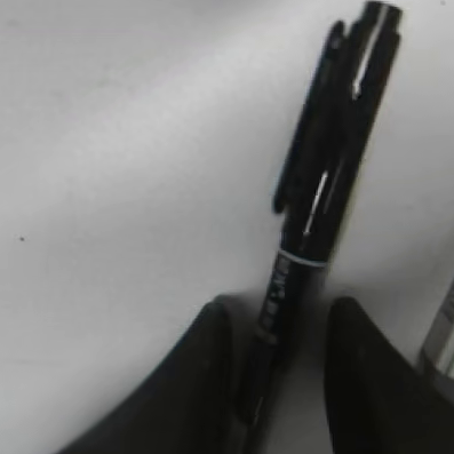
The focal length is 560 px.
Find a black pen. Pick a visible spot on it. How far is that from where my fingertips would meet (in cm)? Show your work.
Where the fingertips would meet: pixel (281, 347), depth ~ 12.1 cm
Black pen: pixel (347, 89), depth ~ 10.6 cm
Forward = object depth - fingertip depth = 10.6 - 12.1 = -1.5 cm
Right of the fingertips ~ 1.3 cm
Down from the fingertips ~ -5.2 cm
Total distance = sqrt(forward**2 + right**2 + down**2) = sqrt((-1.5)**2 + 1.3**2 + (-5.2)**2) = 5.6 cm
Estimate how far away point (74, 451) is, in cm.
6.9
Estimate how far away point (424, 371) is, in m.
0.116
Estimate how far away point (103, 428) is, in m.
0.074
